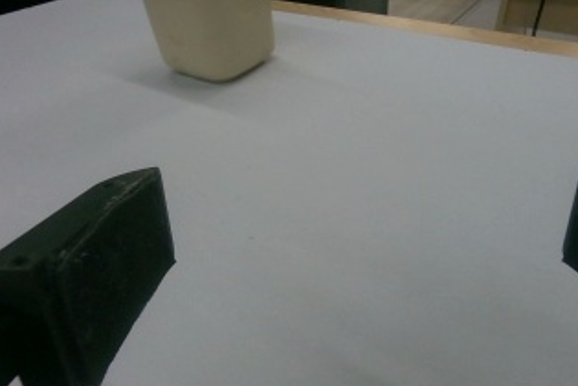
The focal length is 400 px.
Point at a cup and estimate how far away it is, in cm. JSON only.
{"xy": [211, 21], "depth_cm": 29.6}
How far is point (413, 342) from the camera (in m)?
0.154
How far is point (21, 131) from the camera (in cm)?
28.8
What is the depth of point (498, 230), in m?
0.197
